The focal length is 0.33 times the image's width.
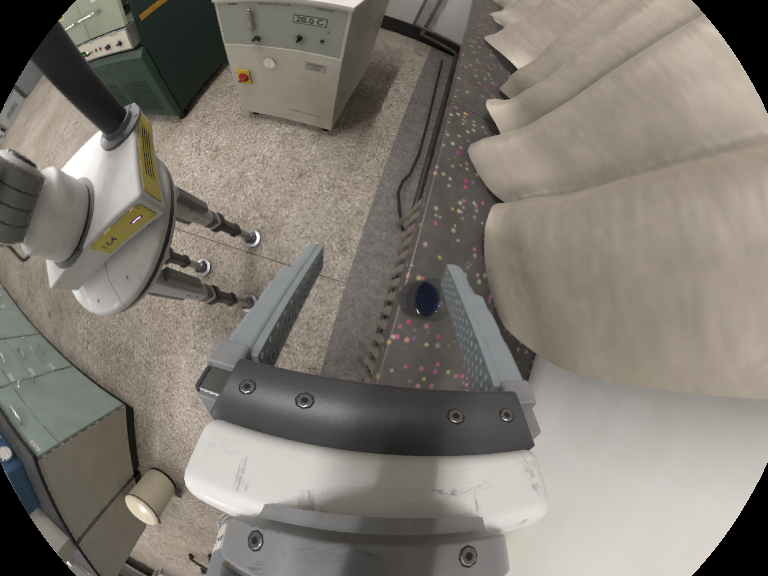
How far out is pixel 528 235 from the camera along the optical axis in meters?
0.32

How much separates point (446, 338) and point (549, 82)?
534mm

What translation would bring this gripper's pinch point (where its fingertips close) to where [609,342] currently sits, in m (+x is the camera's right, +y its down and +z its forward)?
(0.253, 0.076, 0.034)

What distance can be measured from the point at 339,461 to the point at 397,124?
175.3 centimetres

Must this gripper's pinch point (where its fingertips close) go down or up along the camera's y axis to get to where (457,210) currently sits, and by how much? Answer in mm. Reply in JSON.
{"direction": "up", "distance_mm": 126}

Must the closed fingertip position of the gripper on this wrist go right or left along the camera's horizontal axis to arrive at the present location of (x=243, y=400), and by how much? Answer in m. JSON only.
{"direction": "left", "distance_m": 0.033}

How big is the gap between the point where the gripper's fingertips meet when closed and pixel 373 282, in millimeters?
1166

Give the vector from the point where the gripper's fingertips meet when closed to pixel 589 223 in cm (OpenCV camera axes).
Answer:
(24.2, -6.1, 5.6)

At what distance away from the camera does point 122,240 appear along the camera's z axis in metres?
0.24

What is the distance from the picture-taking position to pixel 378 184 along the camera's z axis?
136.0cm

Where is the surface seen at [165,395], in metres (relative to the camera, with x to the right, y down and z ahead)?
(-1.267, 0.623, 0.993)

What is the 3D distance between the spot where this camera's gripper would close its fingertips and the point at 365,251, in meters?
1.18

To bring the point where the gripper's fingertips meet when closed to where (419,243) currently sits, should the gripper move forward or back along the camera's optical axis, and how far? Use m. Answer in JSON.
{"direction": "forward", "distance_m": 0.245}

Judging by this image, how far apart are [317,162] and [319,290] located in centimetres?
71.9

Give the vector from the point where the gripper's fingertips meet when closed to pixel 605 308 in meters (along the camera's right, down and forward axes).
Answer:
(0.245, 0.038, 0.038)

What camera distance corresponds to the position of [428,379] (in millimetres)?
408

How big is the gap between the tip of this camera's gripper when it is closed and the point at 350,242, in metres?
1.18

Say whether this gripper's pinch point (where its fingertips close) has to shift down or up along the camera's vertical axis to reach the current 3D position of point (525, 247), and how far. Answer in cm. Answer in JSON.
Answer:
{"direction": "up", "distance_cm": 4.4}

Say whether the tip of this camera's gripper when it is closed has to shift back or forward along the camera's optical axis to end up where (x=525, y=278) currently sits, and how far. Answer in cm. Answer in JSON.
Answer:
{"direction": "forward", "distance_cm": 17.1}

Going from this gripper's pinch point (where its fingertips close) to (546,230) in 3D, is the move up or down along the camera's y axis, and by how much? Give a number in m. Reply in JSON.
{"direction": "up", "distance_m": 0.063}
